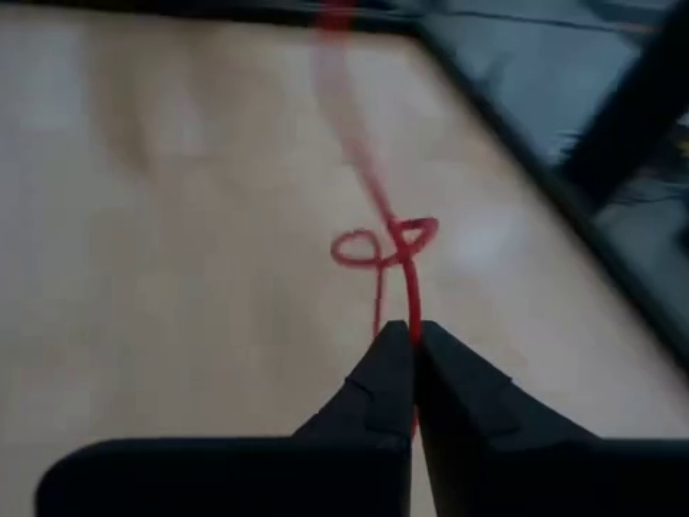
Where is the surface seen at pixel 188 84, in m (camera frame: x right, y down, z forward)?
(-0.144, -0.161, 0.439)

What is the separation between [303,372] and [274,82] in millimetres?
315

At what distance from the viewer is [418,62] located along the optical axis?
580mm

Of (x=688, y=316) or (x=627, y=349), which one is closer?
(x=627, y=349)

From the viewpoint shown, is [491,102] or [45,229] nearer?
[45,229]

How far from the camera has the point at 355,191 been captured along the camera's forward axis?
394 millimetres

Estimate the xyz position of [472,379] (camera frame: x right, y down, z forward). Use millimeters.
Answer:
(21, 19, 73)

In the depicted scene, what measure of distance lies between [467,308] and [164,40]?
0.395 metres

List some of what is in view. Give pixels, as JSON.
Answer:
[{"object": "cord", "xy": [411, 277]}]

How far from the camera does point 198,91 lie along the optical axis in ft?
1.426

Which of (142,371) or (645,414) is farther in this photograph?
(645,414)

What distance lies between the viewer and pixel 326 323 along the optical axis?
1.000 ft

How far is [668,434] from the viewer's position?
1.006 feet

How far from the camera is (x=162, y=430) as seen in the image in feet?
0.794

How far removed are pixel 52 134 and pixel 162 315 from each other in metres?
0.185

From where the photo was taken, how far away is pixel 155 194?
1.127 ft

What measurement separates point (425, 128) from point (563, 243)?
18.1 centimetres

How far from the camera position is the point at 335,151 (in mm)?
424
